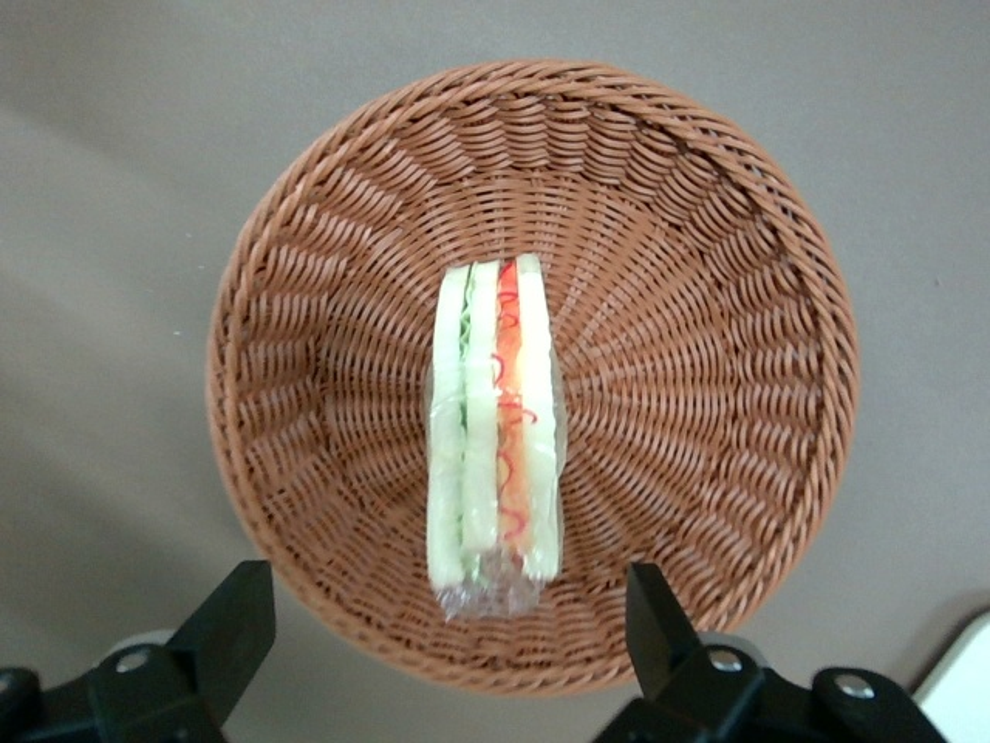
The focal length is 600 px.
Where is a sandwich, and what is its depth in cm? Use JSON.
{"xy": [495, 434], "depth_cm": 22.6}
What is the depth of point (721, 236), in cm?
28.2
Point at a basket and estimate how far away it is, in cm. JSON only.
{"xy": [696, 310], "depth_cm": 30.0}
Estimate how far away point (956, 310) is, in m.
0.311
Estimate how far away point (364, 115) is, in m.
0.252
